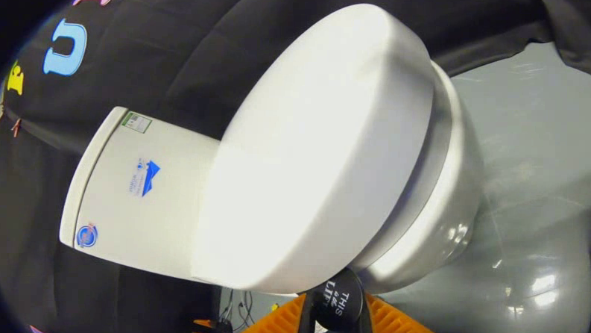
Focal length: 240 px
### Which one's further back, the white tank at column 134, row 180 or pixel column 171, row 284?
pixel column 171, row 284

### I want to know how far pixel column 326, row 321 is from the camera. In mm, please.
107

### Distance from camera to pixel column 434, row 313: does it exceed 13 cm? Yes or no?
Yes

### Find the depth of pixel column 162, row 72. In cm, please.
62.8

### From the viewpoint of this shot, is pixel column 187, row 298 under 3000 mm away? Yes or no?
Yes

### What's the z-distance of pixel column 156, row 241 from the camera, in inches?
14.9

